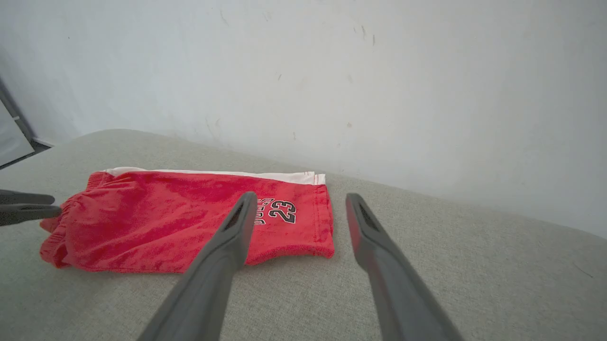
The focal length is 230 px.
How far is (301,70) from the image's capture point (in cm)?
45.8

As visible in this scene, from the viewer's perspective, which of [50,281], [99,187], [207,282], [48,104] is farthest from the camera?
[48,104]

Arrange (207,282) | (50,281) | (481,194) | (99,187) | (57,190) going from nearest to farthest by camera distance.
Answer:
1. (207,282)
2. (50,281)
3. (99,187)
4. (57,190)
5. (481,194)

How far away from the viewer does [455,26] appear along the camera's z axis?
12.89 inches

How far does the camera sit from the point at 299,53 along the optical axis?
0.443 m

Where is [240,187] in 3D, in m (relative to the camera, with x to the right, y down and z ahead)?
(-0.083, 0.025, 0.321)

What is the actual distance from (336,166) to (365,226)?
461mm

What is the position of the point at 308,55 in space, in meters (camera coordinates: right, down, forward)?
(0.012, -0.212, 0.437)

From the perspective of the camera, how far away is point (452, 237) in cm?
27.8

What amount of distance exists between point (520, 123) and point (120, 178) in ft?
1.906

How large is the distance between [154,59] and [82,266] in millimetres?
576

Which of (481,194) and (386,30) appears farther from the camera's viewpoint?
(481,194)

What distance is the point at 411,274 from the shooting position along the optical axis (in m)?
0.066

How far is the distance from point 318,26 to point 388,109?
0.626 ft

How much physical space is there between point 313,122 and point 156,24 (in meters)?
0.445

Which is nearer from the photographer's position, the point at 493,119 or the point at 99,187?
the point at 99,187

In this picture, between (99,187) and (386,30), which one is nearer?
(99,187)

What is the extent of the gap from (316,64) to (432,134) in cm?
24.8

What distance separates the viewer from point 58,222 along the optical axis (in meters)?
0.239

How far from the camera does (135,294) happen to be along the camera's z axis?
0.208 m

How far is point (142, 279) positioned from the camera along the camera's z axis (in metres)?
0.219

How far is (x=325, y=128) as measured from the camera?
1.649 feet

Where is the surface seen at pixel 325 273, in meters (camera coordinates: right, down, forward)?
(0.023, 0.101, 0.229)
